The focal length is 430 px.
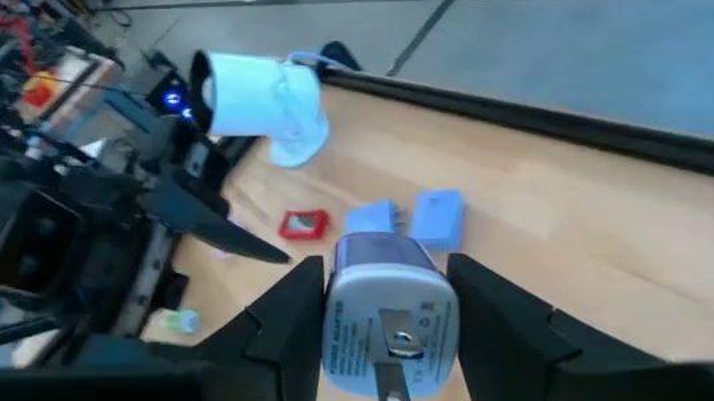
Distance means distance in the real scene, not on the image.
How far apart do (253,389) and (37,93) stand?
236.0cm

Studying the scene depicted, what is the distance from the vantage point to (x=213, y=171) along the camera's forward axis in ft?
0.926

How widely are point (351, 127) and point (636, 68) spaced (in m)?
1.283

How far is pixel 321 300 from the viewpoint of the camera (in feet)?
0.298

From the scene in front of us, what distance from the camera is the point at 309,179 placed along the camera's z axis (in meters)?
0.601

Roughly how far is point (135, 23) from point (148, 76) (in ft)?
11.524

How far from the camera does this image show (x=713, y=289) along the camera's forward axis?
29.9cm

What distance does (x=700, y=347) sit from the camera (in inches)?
11.29

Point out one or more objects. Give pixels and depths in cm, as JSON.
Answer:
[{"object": "lavender plug adapter", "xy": [382, 323], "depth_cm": 9.0}]

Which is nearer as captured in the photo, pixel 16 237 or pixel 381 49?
pixel 16 237

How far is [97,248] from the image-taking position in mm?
219

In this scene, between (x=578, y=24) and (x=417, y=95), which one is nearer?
(x=417, y=95)

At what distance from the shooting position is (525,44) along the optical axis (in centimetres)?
176.6

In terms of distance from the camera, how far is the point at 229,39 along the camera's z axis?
3555 millimetres

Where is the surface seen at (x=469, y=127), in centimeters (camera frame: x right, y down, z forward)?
(12.9, -8.4, 49.8)

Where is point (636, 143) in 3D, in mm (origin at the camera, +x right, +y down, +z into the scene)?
(239, -49, 373)

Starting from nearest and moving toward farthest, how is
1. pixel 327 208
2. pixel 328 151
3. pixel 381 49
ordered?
pixel 327 208 → pixel 328 151 → pixel 381 49

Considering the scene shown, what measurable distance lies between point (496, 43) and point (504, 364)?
2.004 m
